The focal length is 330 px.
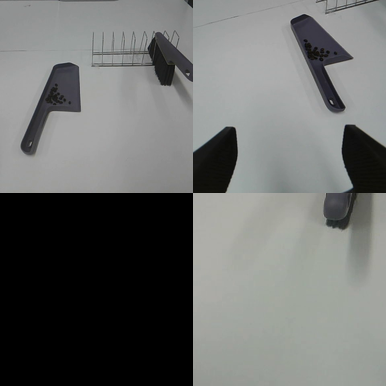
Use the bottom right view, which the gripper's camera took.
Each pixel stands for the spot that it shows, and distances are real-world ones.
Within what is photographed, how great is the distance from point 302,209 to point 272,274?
0.515ft

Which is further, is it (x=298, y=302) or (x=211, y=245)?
(x=211, y=245)

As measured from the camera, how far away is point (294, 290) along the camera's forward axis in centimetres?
45.2

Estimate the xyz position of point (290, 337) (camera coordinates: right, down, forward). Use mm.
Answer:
(1, 59, 404)

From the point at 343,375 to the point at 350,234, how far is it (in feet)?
0.78

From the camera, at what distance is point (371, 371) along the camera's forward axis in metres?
0.38

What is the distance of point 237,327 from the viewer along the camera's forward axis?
1.358 feet

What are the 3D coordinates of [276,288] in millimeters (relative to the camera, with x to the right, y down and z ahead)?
(-18, -1, 454)

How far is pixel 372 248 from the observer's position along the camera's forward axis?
500 millimetres

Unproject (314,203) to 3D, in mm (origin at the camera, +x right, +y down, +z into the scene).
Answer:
(43, -149, 574)

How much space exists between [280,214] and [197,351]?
27.6 centimetres

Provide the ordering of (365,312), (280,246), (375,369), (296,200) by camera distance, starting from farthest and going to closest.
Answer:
(296,200) → (280,246) → (365,312) → (375,369)

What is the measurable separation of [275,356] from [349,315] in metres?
0.11

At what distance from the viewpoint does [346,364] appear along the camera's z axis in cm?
38.0

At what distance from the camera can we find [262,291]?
451 millimetres

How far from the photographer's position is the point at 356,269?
47.4cm

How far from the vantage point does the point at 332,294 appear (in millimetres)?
446

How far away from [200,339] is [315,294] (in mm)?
161

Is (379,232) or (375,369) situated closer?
(375,369)

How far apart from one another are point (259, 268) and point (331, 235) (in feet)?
0.43

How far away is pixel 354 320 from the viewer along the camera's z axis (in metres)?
0.42

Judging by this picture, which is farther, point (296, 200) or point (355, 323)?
point (296, 200)

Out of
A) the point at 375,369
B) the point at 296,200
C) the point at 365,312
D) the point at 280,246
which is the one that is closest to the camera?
the point at 375,369
